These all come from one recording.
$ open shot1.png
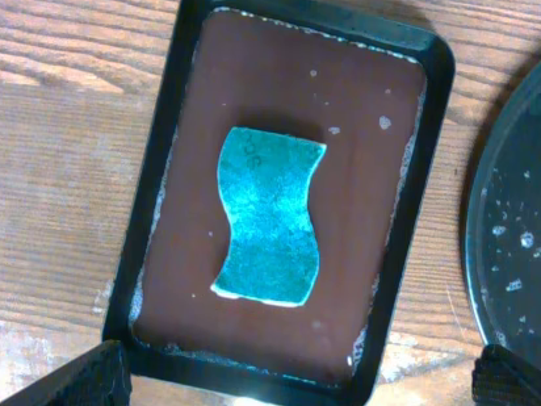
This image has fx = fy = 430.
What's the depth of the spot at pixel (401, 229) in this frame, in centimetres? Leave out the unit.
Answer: 30.6
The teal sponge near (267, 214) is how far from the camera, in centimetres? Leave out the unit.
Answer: 29.4
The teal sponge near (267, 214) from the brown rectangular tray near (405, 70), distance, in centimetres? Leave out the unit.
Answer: 15.0
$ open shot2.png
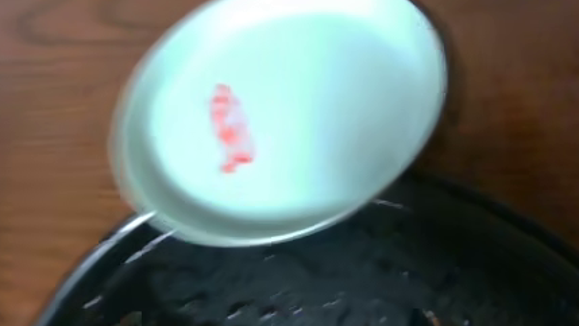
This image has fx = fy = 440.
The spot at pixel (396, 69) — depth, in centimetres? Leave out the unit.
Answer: 25.9
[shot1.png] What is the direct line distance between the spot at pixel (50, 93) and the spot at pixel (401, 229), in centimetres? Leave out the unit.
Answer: 27.5
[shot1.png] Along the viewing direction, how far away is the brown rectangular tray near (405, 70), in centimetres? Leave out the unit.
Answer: 31.5
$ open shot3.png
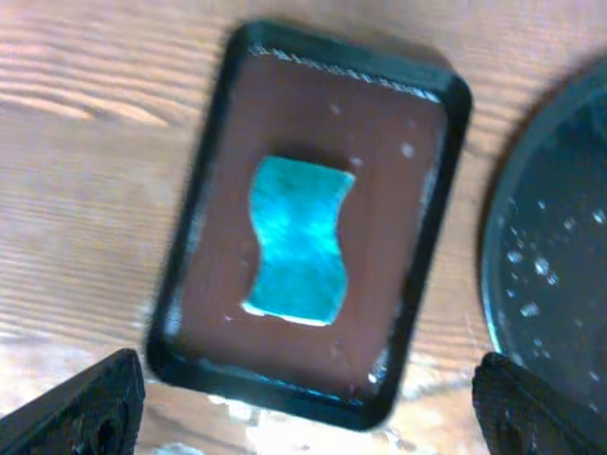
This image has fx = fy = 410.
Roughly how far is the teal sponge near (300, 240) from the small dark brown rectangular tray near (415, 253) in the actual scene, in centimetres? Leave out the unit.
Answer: 9.6
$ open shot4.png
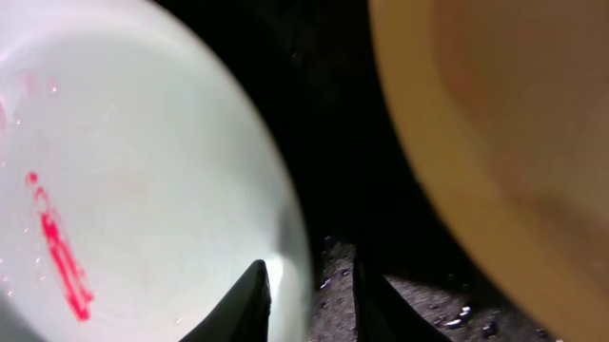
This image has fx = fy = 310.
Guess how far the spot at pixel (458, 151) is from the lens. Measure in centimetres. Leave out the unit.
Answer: 8.3
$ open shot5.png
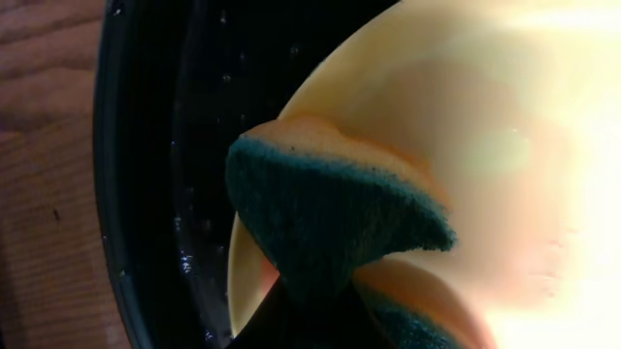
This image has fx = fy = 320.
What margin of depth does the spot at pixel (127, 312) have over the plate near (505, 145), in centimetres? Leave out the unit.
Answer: 2.4
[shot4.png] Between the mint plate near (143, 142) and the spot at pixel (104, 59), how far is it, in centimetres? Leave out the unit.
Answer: 3.2
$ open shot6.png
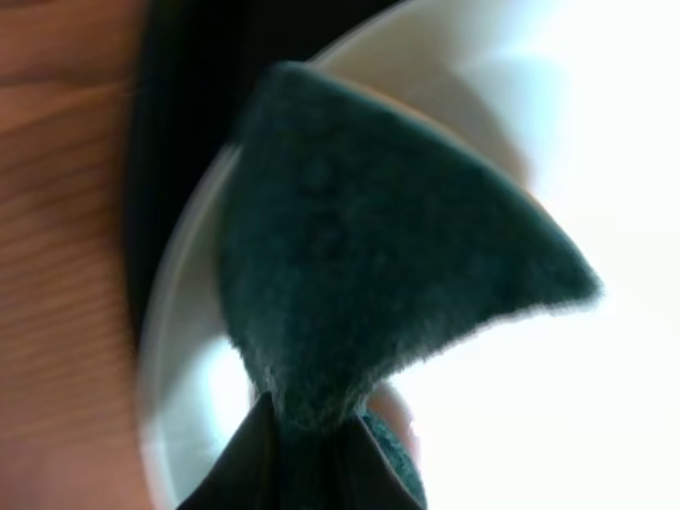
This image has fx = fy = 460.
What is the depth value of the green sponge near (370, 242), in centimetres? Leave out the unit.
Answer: 10.0
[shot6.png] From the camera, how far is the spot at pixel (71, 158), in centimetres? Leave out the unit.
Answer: 10.8
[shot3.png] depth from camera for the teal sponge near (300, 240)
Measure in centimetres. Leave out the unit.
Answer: 30.4
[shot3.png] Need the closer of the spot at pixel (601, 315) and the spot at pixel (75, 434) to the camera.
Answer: spot at pixel (75, 434)
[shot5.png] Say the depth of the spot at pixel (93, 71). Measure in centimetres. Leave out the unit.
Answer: 11.8
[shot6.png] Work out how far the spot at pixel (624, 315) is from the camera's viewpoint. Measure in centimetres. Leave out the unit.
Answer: 11.7
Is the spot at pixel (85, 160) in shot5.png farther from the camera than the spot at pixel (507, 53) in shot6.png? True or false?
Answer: true
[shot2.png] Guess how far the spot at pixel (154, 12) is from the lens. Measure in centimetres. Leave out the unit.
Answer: 34.4
